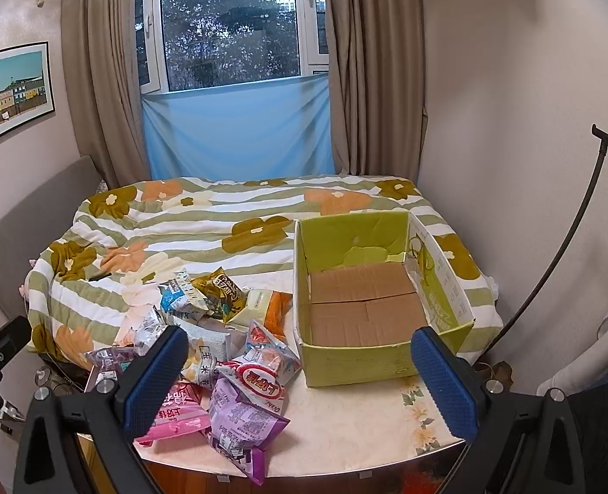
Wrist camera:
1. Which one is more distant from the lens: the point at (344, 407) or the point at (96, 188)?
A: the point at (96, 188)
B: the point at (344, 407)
A
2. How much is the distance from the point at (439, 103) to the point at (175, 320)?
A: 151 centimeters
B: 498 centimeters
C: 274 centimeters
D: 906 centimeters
A
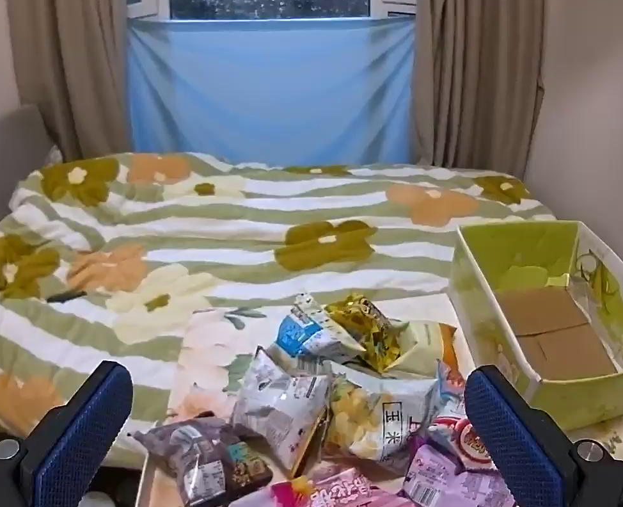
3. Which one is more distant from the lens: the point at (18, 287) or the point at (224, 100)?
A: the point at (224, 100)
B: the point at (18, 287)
A
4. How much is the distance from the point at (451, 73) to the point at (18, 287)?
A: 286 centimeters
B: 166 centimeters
B
